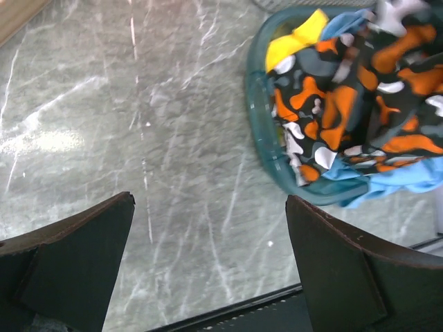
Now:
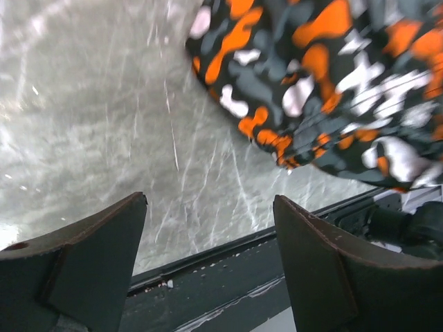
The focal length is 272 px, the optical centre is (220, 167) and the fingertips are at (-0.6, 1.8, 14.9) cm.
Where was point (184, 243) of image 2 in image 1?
[153, 315]
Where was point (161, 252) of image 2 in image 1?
[129, 323]
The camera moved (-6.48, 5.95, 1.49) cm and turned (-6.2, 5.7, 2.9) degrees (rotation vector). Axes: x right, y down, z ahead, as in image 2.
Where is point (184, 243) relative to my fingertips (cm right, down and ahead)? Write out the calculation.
In image 1: (153, 315)
Lens distortion: small
Corrected for the turn = (153, 315) rotated by (6.2, -5.7, -2.9) degrees = (135, 286)
Parallax in x = 135 - 184 = -49 px
Pixels from centre = 135 - 220 = -85 px
Depth = (focal length * move right - pixels from centre * move ahead) / parallax = (272 * (-6.48) - (-85) * 1.49) / (-49) = (-1762.56 - (-126.65)) / (-49) = -1635.91 / (-49) = 33.4 cm
Right of the camera = (x - centre x) * depth / focal length = (184 - 220) * 33.4 / 272 = -4.4 cm
Down from the camera = (y - centre y) * depth / focal length = (243 - 167) * 33.4 / 272 = 9.3 cm
Offset = (right, down, depth) - fingertips = (-4.4, 9.3, 33.4) - (-0.6, 1.8, 14.9) = (-3.8, 7.5, 18.5) cm
Between the fingers? no
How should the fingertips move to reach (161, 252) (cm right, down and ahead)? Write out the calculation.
In image 1: (129, 323)
Lens distortion: small
Corrected for the turn = (129, 323) rotated by (6.2, -5.7, -2.9) degrees = (111, 296)
Parallax in x = 111 - 161 = -50 px
Pixels from centre = 111 - 220 = -109 px
Depth = (focal length * move right - pixels from centre * move ahead) / parallax = (272 * (-6.48) - (-109) * 1.49) / (-50) = (-1762.56 - (-162.41)) / (-50) = -1600.15 / (-50) = 32.0 cm
Right of the camera = (x - centre x) * depth / focal length = (161 - 220) * 32.0 / 272 = -6.9 cm
Down from the camera = (y - centre y) * depth / focal length = (252 - 167) * 32.0 / 272 = 10.0 cm
Offset = (right, down, depth) - fingertips = (-6.9, 10.0, 32.0) - (-0.6, 1.8, 14.9) = (-6.3, 8.2, 17.1) cm
Between the fingers? no
